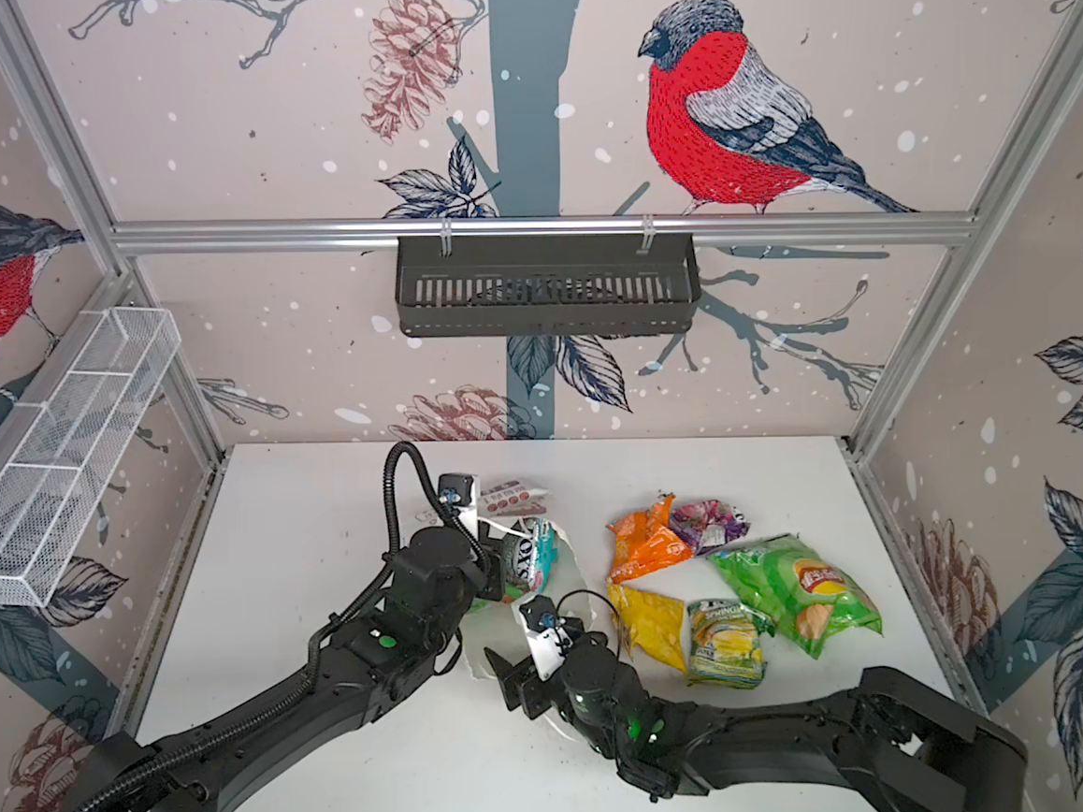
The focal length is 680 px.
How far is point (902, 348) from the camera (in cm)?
109.9
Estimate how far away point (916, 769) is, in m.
0.460
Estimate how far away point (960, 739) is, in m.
0.478
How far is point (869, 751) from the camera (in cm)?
46.6
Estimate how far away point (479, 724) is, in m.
0.905
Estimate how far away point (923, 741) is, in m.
0.514
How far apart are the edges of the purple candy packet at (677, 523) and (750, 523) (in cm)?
10.7
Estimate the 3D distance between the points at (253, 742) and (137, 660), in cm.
65.3
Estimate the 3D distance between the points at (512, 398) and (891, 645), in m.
0.704
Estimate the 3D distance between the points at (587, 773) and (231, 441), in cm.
85.3
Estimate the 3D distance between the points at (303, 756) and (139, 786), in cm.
11.2
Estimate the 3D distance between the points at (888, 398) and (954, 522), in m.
0.261
